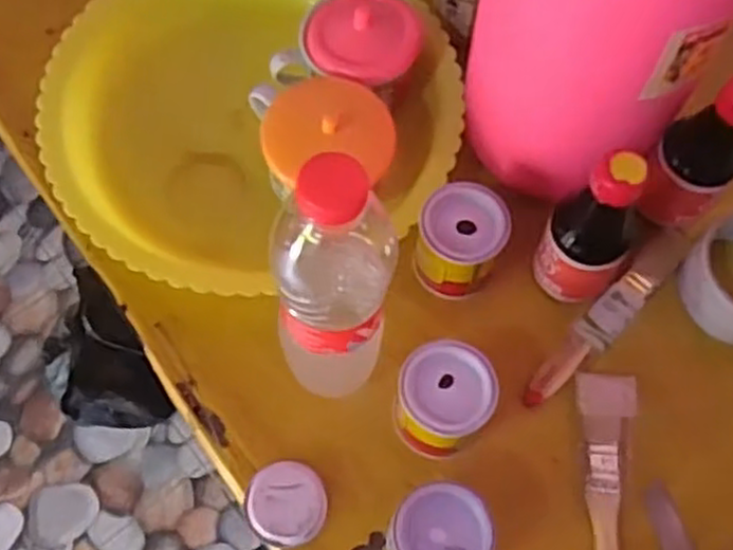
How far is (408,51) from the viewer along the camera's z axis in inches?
22.15

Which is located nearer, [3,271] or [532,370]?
[532,370]

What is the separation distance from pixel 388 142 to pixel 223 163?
0.141 meters

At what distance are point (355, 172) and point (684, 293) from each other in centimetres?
31.0

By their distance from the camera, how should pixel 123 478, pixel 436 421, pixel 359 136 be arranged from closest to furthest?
pixel 436 421 → pixel 359 136 → pixel 123 478

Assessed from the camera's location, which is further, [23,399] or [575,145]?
[23,399]

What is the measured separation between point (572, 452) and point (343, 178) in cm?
27.3

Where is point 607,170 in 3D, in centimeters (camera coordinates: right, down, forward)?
(13.3, -5.8, 44.8)

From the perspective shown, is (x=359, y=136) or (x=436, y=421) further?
(x=359, y=136)

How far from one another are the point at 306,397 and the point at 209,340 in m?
0.078

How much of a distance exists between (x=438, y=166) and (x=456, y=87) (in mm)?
66

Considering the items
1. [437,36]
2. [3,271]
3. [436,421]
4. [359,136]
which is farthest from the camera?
[3,271]

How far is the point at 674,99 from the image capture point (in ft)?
1.568

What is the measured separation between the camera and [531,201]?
1.938 feet

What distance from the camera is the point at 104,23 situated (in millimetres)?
599

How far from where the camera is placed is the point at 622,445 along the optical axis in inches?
20.28

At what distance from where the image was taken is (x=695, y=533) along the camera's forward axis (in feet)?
1.643

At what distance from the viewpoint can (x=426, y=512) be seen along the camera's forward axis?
452 millimetres

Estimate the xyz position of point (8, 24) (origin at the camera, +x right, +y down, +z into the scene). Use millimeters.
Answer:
(-296, -207, 651)

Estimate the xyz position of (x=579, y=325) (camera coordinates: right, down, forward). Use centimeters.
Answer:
(14.3, 3.4, 54.5)

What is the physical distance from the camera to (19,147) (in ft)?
1.978

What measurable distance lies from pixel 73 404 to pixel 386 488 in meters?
0.724

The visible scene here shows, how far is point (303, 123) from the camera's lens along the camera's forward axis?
0.514 m
